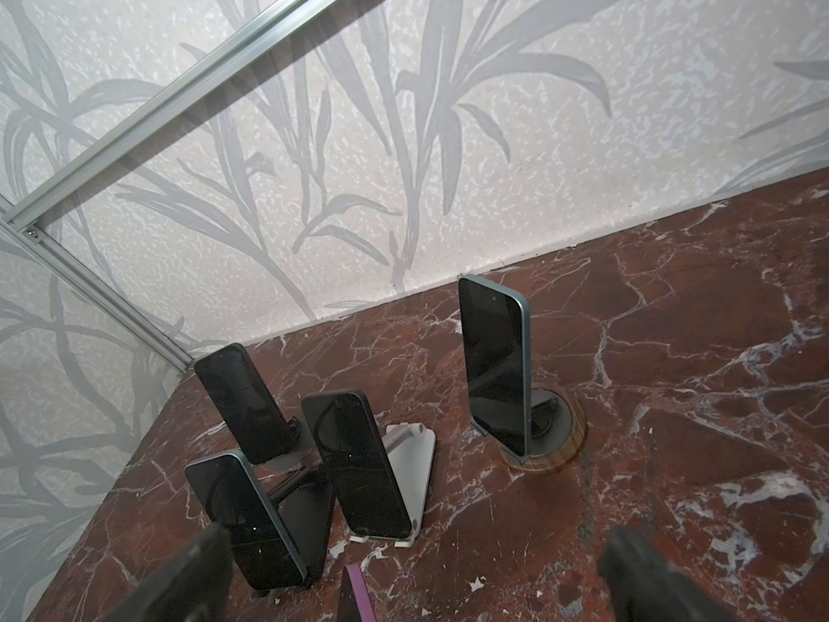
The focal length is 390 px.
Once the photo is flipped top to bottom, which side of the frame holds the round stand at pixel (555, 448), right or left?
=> Right.
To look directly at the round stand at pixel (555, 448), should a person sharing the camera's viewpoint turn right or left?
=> Right.
